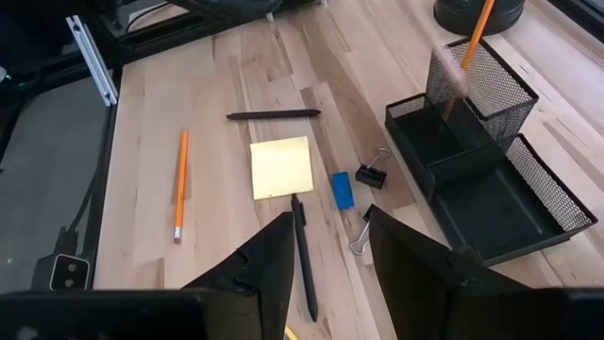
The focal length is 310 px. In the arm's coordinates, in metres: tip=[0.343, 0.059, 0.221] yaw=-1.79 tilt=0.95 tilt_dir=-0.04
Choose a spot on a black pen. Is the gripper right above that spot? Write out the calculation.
Black pen: pixel (307, 261)
Where the gripper would land: (375, 314)
Gap right in the picture ≈ -0.066 m
Gap up in the picture ≈ 0.054 m
Picture right, in the arm's axes = (cos(yaw), sin(yaw)) = (cos(-1.79), sin(-1.79)) = (-0.217, -0.976)
Picture up, in the arm's axes = (-sin(yaw), cos(yaw)) = (0.976, -0.217)
Move = gap right × picture right + gap up × picture up = -0.066 × (-0.217, -0.976) + 0.054 × (0.976, -0.217) = (0.067, 0.053) m
Goal = tip + move = (0.343, 0.059) + (0.067, 0.053) = (0.410, 0.112) m
Distance to move = √(0.067² + 0.053²) = 0.085 m
Lined up (within 0.02 m)? 0.085 ≥ 0.02, so no
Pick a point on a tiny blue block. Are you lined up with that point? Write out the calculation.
Tiny blue block: pixel (341, 182)
Where the gripper would land: (375, 314)
Gap right in the picture ≈ -0.023 m
Gap up in the picture ≈ 0.145 m
Picture right, in the arm's axes = (cos(yaw), sin(yaw)) = (cos(-1.79), sin(-1.79)) = (-0.217, -0.976)
Picture up, in the arm's axes = (-sin(yaw), cos(yaw)) = (0.976, -0.217)
Move = gap right × picture right + gap up × picture up = -0.023 × (-0.217, -0.976) + 0.145 × (0.976, -0.217) = (0.147, -0.009) m
Goal = tip + move = (0.343, 0.059) + (0.147, -0.009) = (0.490, 0.050) m
Distance to move = √(0.147² + (-0.009)²) = 0.147 m
Lined up (within 0.02 m)? 0.147 ≥ 0.02, so no
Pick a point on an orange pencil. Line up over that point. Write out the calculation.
Orange pencil: pixel (185, 132)
Where the gripper would land: (375, 314)
Gap right in the picture ≈ -0.257 m
Gap up in the picture ≈ 0.260 m
Picture right, in the arm's axes = (cos(yaw), sin(yaw)) = (cos(-1.79), sin(-1.79)) = (-0.217, -0.976)
Picture up, in the arm's axes = (-sin(yaw), cos(yaw)) = (0.976, -0.217)
Move = gap right × picture right + gap up × picture up = -0.257 × (-0.217, -0.976) + 0.260 × (0.976, -0.217) = (0.310, 0.194) m
Goal = tip + move = (0.343, 0.059) + (0.310, 0.194) = (0.653, 0.253) m
Distance to move = √(0.310² + 0.194²) = 0.366 m
Lined up before moving (within 0.02 m)? 0.366 ≥ 0.02, so no
